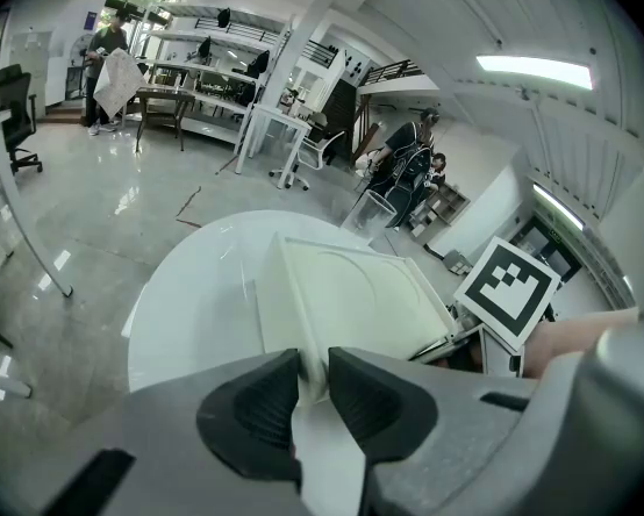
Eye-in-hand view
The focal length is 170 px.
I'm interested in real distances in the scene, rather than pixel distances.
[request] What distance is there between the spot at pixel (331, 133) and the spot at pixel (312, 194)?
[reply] 2.6 ft.
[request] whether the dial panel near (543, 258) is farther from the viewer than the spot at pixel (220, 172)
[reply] Dial panel not found.
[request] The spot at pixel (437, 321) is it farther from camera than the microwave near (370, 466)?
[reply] No microwave in view.
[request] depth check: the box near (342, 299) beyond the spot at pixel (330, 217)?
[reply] No.
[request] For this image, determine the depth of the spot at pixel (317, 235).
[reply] 1.2 ft.
